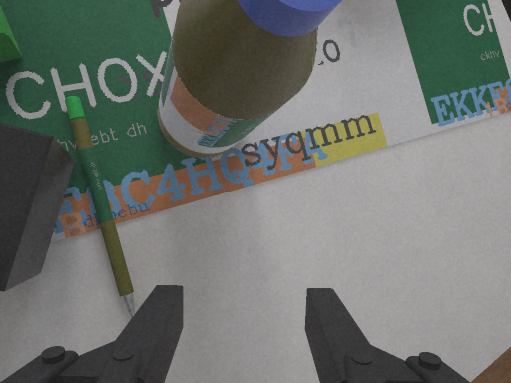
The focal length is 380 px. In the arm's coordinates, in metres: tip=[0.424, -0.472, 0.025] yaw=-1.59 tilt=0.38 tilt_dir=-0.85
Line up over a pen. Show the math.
Pen: pixel (101, 201)
Spot straight below the gripper: (197, 273)
Offset right in the picture ~ -0.054 m
Offset up in the picture ~ 0.039 m
Picture right, in the arm's axes = (cos(yaw), sin(yaw)) = (cos(-1.59), sin(-1.59)) = (-0.019, -1.000)
Picture up, in the arm's axes = (-sin(yaw), cos(yaw)) = (1.000, -0.019)
Move = offset right * picture right + offset up * picture up = -0.054 * (-0.019, -1.000) + 0.039 * (1.000, -0.019) = (0.040, 0.053) m
Goal = tip + move = (0.424, -0.472) + (0.040, 0.053) = (0.464, -0.419) m
Distance to move = sqrt(0.040**2 + 0.053**2) = 0.066 m
Lined up already (within 0.02 m)? 0.066 >= 0.02, so no
